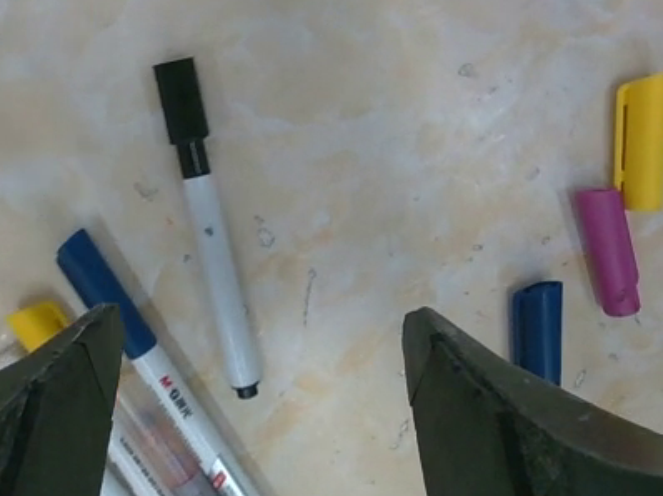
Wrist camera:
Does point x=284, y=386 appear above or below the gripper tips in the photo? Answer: Below.
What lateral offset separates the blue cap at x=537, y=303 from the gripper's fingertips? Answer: Right: 0.08 meters.
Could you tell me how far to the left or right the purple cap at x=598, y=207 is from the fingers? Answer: Right: 0.10 meters.
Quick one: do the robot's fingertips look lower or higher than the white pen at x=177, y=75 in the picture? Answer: Lower.
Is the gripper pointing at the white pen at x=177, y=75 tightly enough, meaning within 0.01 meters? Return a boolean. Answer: False
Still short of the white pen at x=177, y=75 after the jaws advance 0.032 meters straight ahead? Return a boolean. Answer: True
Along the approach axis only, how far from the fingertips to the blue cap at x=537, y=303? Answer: Approx. 0.03 meters.
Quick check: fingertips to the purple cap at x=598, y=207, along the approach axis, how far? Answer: Approx. 0.05 meters.
